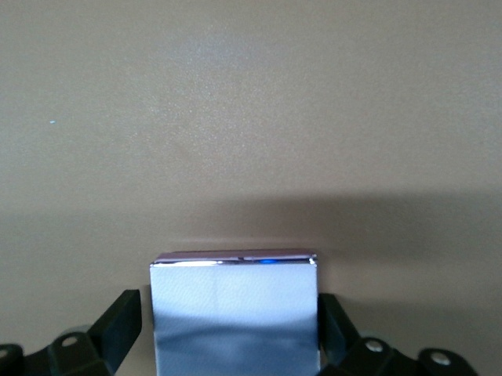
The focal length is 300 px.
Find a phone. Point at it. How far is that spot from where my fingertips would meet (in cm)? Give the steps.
Where the fingertips would meet: at (233, 299), depth ≈ 16.4 cm
Phone: at (236, 311), depth ≈ 13.2 cm
Forward = object depth - fingertip depth = 13.2 - 16.4 = -3.2 cm
Right of the fingertips ≈ 0.4 cm
Down from the fingertips ≈ -0.6 cm
Straight-line distance = sqrt(forward^2 + right^2 + down^2) = sqrt((-3.2)^2 + 0.4^2 + (-0.6)^2) = 3.3 cm
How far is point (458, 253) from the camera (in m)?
0.136
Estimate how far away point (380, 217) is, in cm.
13.9
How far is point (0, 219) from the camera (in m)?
0.162
